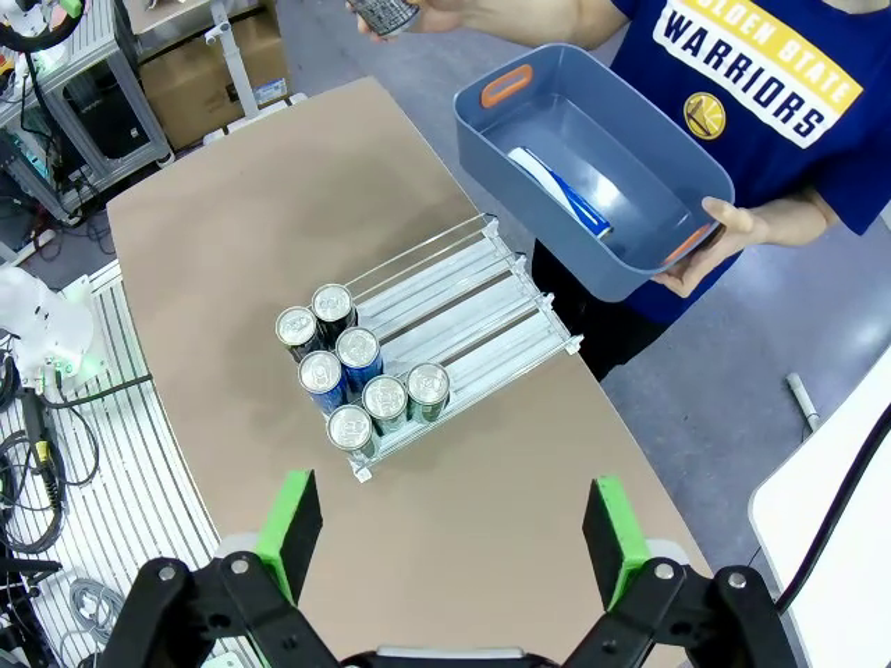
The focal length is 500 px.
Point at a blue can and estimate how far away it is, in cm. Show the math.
Location: (320, 372)
Opposite edges: (307, 391), (341, 369)
Size in pixels = sqrt((341 - 307)**2 + (391 - 369)**2) = 40 px
Real size ~ 4.7 cm
Distance from the camera = focal length * real size / size in pixels = 500 * 4.7 / 40 = 58.8 cm
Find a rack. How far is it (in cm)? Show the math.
Location: (455, 302)
Opposite edges: (381, 264), (468, 407)
Size in pixels = sqrt((468 - 381)**2 + (407 - 264)**2) = 167 px
Real size ~ 26.1 cm
Distance from the camera = focal length * real size / size in pixels = 500 * 26.1 / 167 = 78.1 cm
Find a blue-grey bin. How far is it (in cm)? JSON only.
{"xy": [558, 105], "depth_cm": 57.3}
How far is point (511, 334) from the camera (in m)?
0.748
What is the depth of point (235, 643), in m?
0.701
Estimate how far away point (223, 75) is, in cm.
163.3
